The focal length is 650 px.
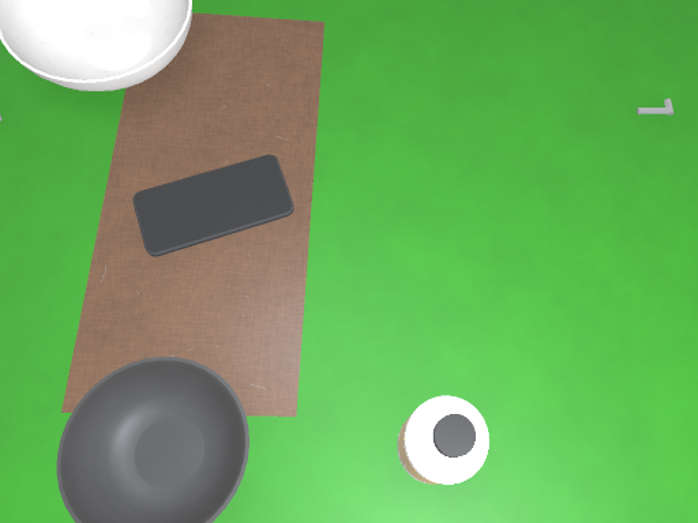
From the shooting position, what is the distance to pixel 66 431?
0.55 metres

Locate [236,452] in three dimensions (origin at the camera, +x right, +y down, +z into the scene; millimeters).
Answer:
(-94, 162, 571)

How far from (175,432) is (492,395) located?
0.29 m

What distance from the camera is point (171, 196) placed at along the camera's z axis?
0.66 metres

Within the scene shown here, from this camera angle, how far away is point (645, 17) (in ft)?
2.45

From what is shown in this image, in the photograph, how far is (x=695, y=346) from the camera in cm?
61.9

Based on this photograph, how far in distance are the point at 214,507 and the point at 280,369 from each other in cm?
12.7

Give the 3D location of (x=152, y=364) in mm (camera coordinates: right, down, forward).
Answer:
(-165, 86, 573)

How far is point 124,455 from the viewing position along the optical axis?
58.8 centimetres

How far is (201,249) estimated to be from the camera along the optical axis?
2.141 feet

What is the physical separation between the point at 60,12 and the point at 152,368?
0.41 meters

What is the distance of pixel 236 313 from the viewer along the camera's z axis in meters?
0.63

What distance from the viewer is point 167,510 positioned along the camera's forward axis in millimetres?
569

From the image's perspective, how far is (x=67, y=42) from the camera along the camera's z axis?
2.368ft

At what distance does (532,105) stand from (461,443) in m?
0.41

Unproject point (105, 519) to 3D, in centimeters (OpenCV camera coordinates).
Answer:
(-19.2, 20.5, 55.0)
